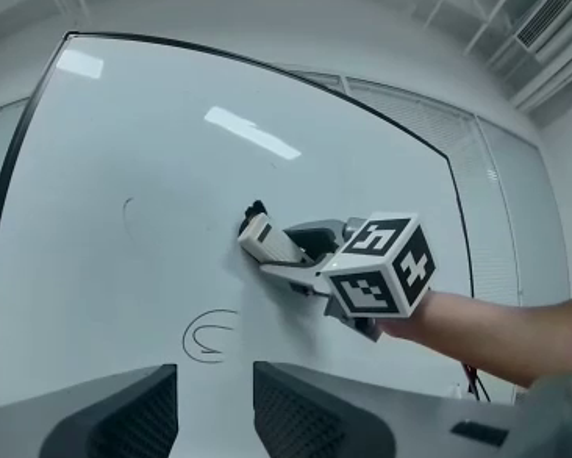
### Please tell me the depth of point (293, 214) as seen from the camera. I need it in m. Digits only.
0.400

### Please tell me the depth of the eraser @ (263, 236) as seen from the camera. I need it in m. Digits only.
0.319

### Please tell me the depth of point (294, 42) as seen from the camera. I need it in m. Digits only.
1.282

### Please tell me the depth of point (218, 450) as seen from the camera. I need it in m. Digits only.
0.241

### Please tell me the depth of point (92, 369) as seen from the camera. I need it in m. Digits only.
0.189

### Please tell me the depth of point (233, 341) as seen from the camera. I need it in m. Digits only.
0.295

